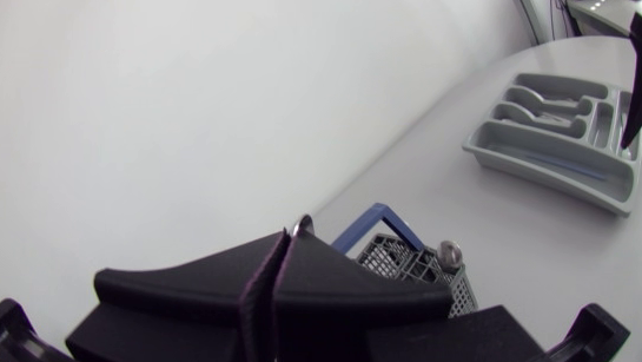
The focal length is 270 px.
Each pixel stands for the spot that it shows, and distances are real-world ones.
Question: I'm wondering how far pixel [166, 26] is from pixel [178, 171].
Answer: The distance from pixel [178, 171] to pixel [166, 26] is 37.2 centimetres.

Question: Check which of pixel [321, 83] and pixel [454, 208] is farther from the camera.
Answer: Of pixel [321, 83] and pixel [454, 208], the one sitting further away is pixel [321, 83].

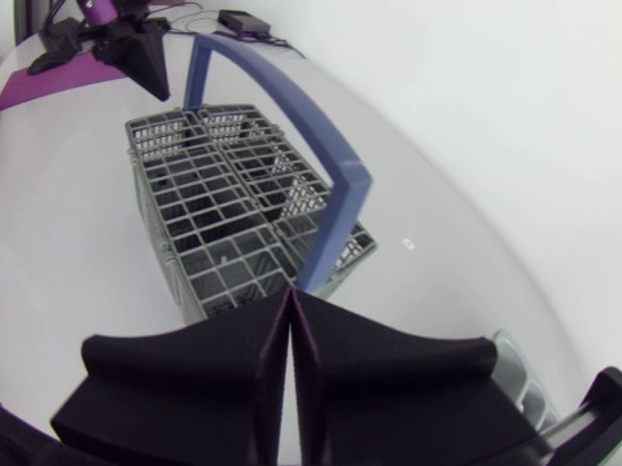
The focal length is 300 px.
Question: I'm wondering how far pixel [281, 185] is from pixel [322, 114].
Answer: The distance from pixel [322, 114] to pixel [281, 185] is 11.8 centimetres.

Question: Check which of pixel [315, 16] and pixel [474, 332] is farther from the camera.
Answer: Of pixel [315, 16] and pixel [474, 332], the one sitting further away is pixel [315, 16].

